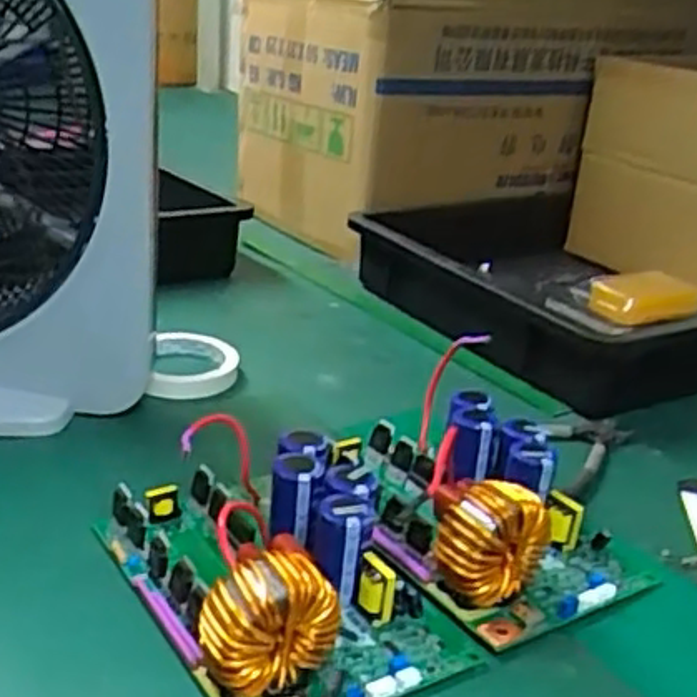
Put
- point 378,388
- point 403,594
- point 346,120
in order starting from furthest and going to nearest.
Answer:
point 346,120 > point 378,388 > point 403,594

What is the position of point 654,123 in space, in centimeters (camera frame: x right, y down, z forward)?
(33.2, -24.5, 103.9)

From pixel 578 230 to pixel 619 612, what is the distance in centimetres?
71.5

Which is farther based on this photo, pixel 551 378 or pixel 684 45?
pixel 684 45

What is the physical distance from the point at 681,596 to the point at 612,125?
0.66 m

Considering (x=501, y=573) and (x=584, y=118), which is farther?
(x=584, y=118)

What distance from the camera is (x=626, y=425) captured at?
31.04 inches

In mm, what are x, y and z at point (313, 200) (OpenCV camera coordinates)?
(-42, -179, 1126)

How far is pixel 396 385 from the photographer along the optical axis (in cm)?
77.6

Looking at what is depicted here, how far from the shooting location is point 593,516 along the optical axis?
2.245 ft

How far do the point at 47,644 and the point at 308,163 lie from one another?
722 mm

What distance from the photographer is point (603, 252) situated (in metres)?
1.17

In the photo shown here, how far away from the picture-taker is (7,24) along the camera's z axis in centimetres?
56.8

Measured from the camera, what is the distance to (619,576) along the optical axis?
0.57m

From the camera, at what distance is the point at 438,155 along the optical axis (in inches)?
41.00

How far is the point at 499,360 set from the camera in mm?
799

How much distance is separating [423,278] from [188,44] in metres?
1.56

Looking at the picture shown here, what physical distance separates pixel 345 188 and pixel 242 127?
0.799ft

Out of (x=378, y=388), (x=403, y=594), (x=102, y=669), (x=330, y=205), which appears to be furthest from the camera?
(x=330, y=205)

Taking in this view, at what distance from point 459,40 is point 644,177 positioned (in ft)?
0.87

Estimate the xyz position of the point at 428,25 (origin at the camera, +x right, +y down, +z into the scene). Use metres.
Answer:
(0.086, -0.348, 1.009)

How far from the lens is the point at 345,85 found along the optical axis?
100.4 cm

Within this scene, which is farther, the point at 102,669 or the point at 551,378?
the point at 551,378
